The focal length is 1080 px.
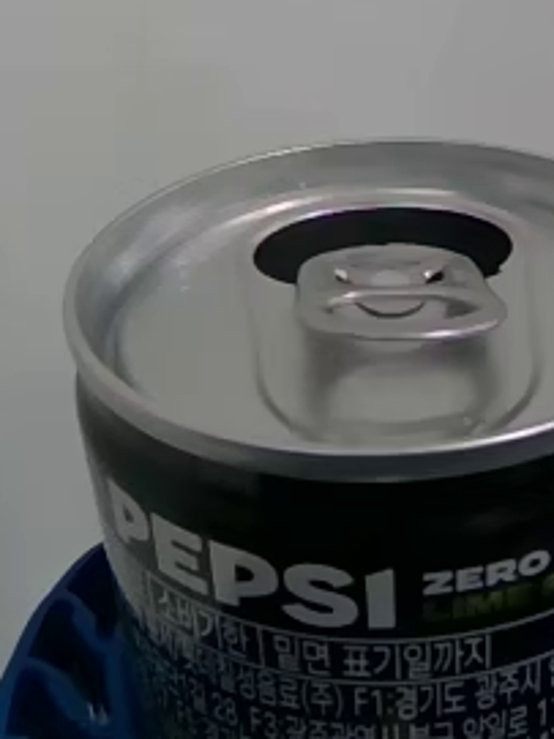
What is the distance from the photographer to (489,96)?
30.5cm

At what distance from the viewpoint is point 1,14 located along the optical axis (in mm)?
220

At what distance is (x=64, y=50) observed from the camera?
0.230 meters

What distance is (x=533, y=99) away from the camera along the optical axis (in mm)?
315

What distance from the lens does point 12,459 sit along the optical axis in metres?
0.274

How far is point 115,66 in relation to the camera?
239 millimetres

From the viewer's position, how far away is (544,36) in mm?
306

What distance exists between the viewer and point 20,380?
26.5 cm

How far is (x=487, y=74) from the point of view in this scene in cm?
30.0
